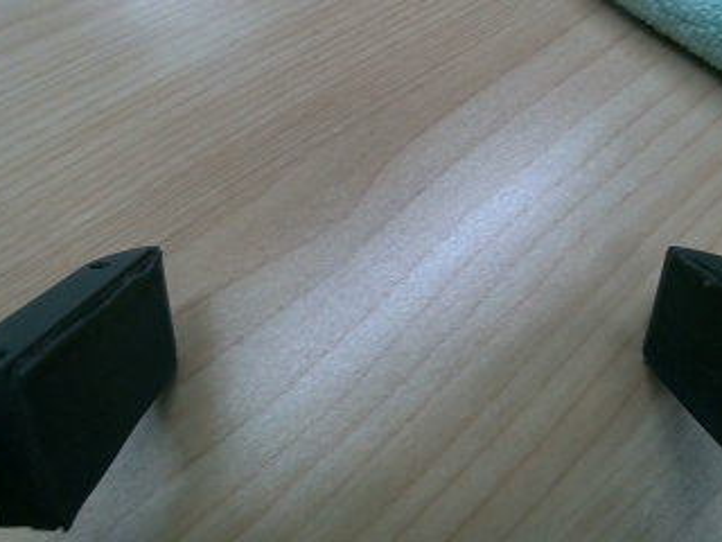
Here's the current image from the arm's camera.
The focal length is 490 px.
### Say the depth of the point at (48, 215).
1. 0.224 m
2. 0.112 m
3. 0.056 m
2.

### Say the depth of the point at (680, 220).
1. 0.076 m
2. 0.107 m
2.

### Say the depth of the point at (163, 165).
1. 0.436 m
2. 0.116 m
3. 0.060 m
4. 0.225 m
2.

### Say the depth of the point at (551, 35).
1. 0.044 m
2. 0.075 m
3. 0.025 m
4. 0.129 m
4.

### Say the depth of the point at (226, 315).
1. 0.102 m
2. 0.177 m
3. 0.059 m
1.

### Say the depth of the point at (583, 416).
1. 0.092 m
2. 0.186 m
1.

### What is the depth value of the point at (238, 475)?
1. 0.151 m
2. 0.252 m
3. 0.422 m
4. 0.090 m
4.

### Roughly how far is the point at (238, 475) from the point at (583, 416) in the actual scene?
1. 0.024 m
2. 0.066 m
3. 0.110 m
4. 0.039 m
2.

